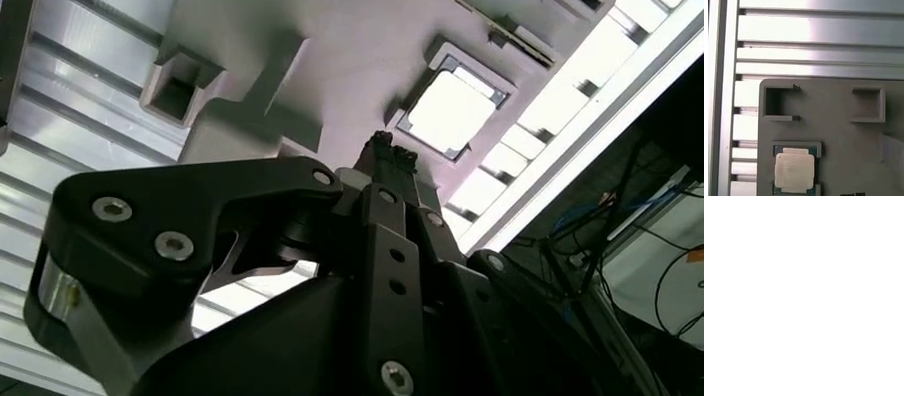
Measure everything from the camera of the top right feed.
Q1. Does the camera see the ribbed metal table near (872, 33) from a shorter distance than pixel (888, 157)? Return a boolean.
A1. False

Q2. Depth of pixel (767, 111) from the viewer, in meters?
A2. 0.271 meters, roughly.

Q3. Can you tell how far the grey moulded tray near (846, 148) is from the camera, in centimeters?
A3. It's roughly 28.9 centimeters from the lens.

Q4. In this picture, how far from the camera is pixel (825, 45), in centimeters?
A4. Approximately 30.7 centimeters.

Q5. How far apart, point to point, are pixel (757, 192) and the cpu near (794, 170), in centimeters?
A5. I'd say 5.7 centimeters.

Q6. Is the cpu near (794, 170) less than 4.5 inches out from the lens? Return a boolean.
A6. False

